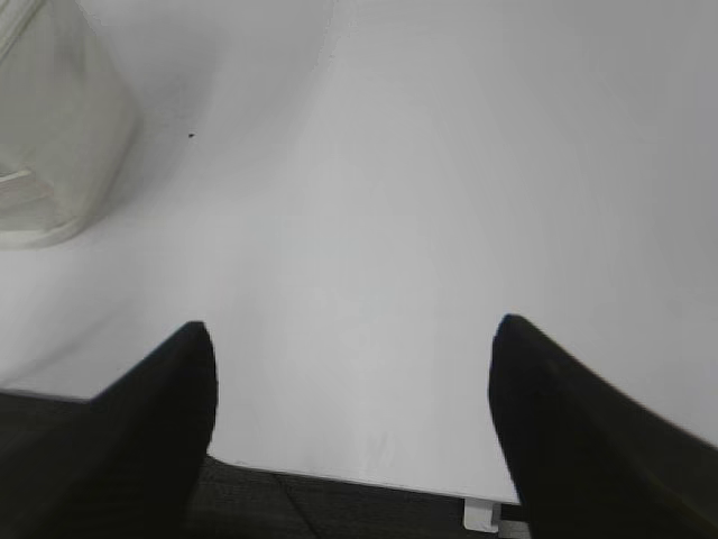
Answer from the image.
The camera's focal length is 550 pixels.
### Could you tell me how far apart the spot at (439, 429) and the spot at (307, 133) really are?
21.3 cm.

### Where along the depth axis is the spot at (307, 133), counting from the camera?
38.4 cm.

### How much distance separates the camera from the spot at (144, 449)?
8.4 cm.

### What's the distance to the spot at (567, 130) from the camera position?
38.1 cm.

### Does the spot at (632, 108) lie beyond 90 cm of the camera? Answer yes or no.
No.

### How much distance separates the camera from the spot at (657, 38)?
41.5 cm.

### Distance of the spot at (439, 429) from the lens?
29.9 cm.

